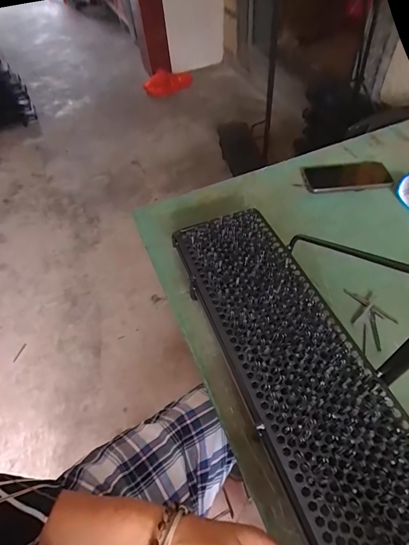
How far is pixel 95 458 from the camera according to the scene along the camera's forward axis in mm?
449

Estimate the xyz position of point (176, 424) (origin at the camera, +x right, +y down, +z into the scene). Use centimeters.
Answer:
(-3.8, 21.2, 47.2)

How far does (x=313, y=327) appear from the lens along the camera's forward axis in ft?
1.316

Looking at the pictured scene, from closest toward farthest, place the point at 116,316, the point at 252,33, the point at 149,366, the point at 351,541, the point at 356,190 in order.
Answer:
the point at 351,541 < the point at 356,190 < the point at 149,366 < the point at 116,316 < the point at 252,33

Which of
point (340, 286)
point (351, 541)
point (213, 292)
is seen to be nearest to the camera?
point (351, 541)

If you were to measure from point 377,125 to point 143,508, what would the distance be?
0.859 metres

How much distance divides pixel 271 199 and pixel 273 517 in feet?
1.715

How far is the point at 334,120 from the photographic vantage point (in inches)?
57.52

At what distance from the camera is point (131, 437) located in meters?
0.473

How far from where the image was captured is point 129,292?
1.293 metres

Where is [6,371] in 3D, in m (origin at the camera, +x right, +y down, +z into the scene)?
(-0.690, 0.344, 1.173)

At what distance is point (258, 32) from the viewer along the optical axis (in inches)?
83.54

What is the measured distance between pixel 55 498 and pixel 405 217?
66.4 cm

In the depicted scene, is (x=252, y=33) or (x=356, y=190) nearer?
(x=356, y=190)

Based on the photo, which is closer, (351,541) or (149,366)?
(351,541)

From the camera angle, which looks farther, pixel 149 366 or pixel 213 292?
pixel 149 366

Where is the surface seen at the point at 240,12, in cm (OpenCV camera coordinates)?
(22.3, -162.1, 210.7)

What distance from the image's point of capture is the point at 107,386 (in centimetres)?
109.3

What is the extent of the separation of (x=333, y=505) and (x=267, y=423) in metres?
0.087

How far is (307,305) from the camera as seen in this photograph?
42.2 centimetres

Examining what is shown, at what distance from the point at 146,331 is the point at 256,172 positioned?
28.67 inches

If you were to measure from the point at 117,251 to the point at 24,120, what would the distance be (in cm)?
152.3

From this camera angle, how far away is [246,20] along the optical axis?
212.1cm
